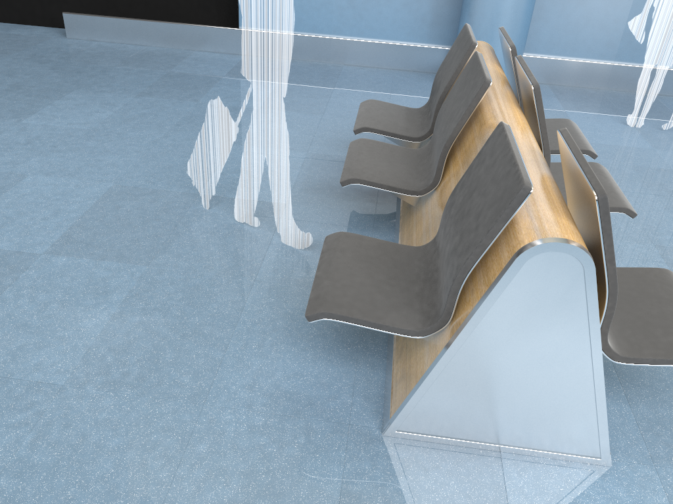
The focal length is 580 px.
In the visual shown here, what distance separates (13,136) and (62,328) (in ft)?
6.89

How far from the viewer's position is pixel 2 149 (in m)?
3.56

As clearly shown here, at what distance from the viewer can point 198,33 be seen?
5720mm

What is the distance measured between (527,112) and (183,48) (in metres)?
4.19

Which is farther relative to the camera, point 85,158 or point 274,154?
point 85,158

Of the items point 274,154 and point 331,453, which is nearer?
point 331,453

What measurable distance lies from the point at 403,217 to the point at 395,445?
54.6 inches

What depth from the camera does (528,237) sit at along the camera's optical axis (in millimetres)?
1508

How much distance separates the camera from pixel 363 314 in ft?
5.85

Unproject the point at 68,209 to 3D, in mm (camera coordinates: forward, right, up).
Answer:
(3005, -1381, 222)

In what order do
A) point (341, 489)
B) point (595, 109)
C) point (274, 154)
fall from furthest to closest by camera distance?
point (595, 109), point (274, 154), point (341, 489)

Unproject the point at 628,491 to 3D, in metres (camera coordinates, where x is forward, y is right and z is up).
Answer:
(1.78, 0.89, -0.73)

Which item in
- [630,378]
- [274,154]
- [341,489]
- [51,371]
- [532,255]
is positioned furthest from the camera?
[274,154]

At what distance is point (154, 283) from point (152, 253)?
24 cm

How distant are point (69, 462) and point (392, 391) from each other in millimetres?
1032

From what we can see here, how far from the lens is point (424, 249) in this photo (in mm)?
2138

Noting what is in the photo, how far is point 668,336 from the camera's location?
5.88ft

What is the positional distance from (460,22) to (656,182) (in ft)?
7.17

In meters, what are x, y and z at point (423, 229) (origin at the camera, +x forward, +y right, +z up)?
(2.50, 0.37, 0.10)

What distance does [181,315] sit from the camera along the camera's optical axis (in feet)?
7.70

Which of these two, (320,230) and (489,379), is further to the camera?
(320,230)

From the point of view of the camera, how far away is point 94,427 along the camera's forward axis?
185 centimetres

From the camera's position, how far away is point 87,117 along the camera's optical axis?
4104 mm
